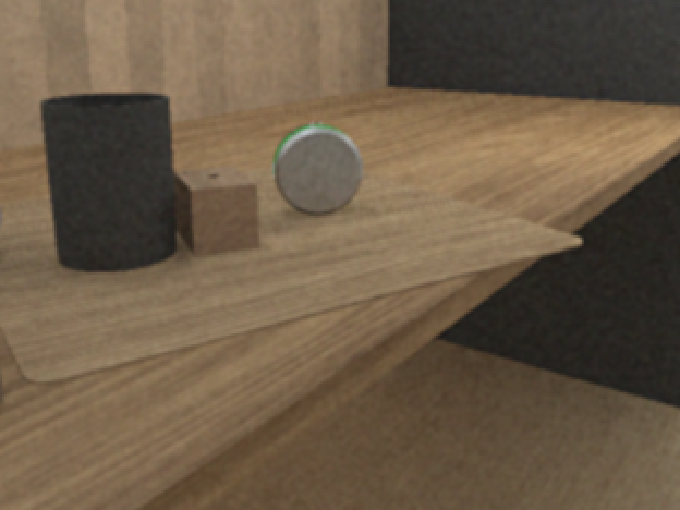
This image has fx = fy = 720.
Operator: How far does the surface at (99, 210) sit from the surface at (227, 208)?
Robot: about 4.0 in
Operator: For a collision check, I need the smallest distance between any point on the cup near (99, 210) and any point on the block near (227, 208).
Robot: about 0.3 in
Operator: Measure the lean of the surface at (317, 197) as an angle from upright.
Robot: about 0°
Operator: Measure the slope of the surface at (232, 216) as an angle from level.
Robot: about 90°
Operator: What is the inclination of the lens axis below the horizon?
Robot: about 19°
